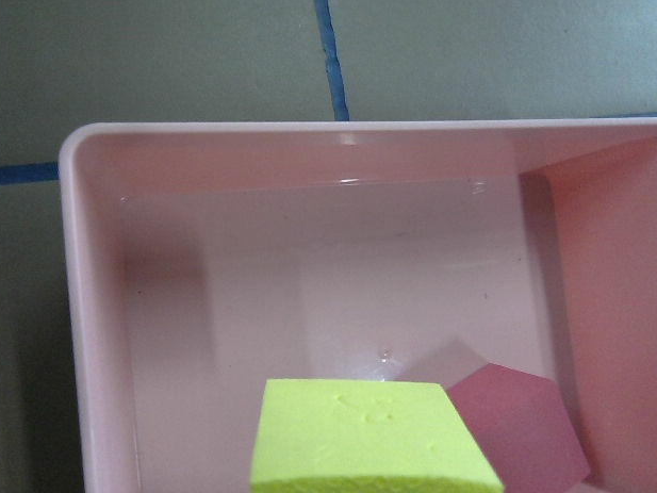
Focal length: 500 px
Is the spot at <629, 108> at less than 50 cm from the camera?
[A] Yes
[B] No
A
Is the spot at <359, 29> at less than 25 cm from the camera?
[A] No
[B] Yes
A
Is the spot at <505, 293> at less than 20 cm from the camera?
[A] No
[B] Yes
A
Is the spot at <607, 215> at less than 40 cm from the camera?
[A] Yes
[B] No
A
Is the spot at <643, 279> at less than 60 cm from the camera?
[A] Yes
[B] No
A
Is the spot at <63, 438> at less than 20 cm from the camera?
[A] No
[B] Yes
A
